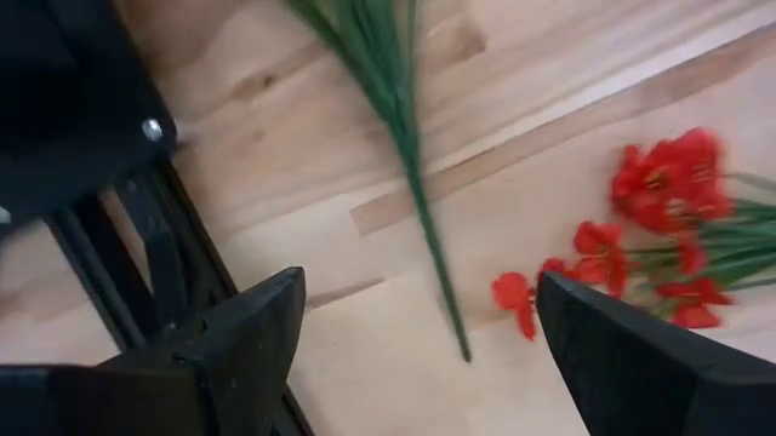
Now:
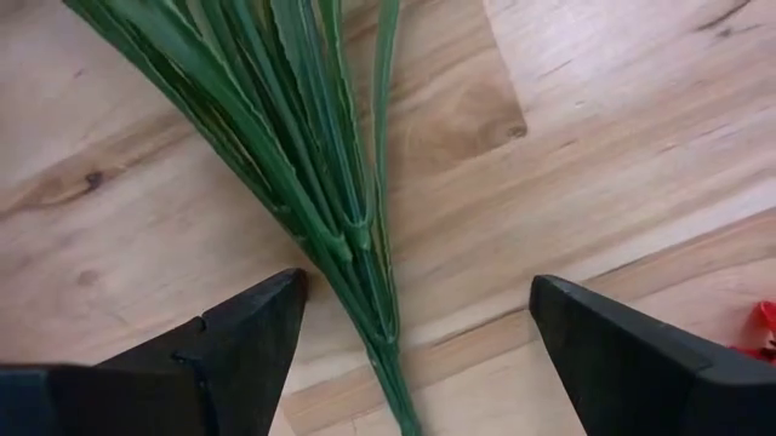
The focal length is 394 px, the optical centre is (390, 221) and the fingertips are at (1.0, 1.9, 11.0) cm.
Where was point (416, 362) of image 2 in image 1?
[432, 185]
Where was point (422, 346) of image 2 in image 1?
[435, 174]
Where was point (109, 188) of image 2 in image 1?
[275, 86]
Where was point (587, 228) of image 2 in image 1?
[521, 102]
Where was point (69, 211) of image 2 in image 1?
[255, 100]
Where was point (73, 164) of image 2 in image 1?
[258, 73]
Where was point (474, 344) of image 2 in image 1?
[464, 173]
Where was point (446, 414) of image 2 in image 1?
[449, 220]
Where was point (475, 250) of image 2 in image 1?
[461, 116]
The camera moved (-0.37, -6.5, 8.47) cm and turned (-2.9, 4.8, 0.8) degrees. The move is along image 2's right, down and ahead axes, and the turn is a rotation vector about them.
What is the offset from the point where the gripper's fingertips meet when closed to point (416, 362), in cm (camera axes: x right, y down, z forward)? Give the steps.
Match in image 1: (432, 185)
Lens distortion: small
Without the rotation = (432, 185) rotated by (2.9, -4.8, -0.8) degrees = (398, 165)
Parallax in y = 165 - 362 = -197 px
Pixels from centre = 165 - 221 = -56 px
Depth = (focal length * move down - pixels from centre * move ahead) / parallax = (394 * (-6.5) - (-56) * 8.47) / (-197) = (-2561 - (-474.32)) / (-197) = -2086.68 / (-197) = 10.6 cm
Right of the camera = (x - centre x) * depth / focal length = (416 - 390) * 10.6 / 394 = 0.7 cm
Down from the camera = (y - centre y) * depth / focal length = (362 - 221) * 10.6 / 394 = 3.8 cm
From the fingertips = (right, down, depth) - fingertips = (0.7, 3.8, 10.6) - (1.0, 1.9, 11.0) = (-0.3, 1.9, -0.4) cm
Would closing now pinch that exact spot? maybe
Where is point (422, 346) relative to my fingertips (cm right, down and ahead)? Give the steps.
Match in image 1: (435, 174)
Lens distortion: small
Without the rotation = (435, 174) rotated by (2.9, -4.8, -0.8) degrees = (401, 154)
Parallax in y = 154 - 346 = -192 px
Pixels from centre = 154 - 221 = -67 px
Depth = (focal length * move down - pixels from centre * move ahead) / parallax = (394 * (-6.5) - (-67) * 8.47) / (-192) = (-2561 - (-567.49)) / (-192) = -1993.51 / (-192) = 10.4 cm
Right of the camera = (x - centre x) * depth / focal length = (422 - 390) * 10.4 / 394 = 0.8 cm
Down from the camera = (y - centre y) * depth / focal length = (346 - 221) * 10.4 / 394 = 3.3 cm
From the fingertips = (right, down, depth) - fingertips = (0.8, 3.3, 10.4) - (1.0, 1.9, 11.0) = (-0.2, 1.4, -0.6) cm
Would closing now pinch that exact spot? maybe
